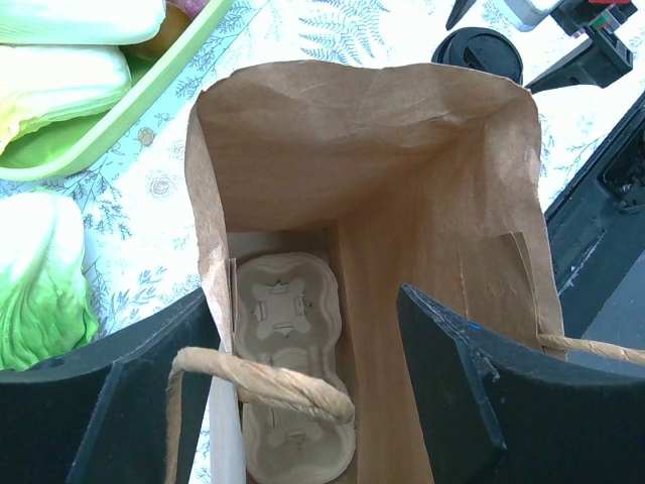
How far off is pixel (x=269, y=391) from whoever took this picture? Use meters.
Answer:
Maybe 0.078 m.
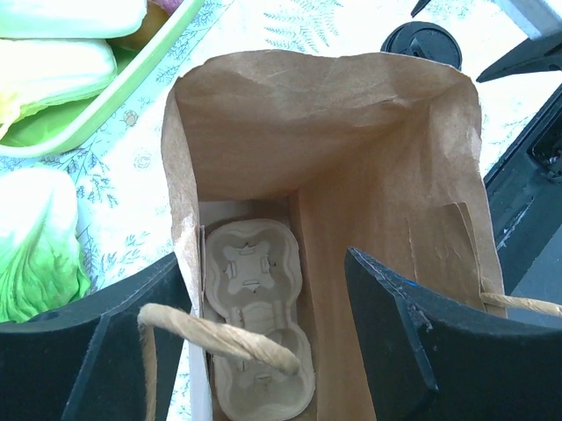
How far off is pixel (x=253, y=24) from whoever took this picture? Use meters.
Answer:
Maybe 0.451 m.
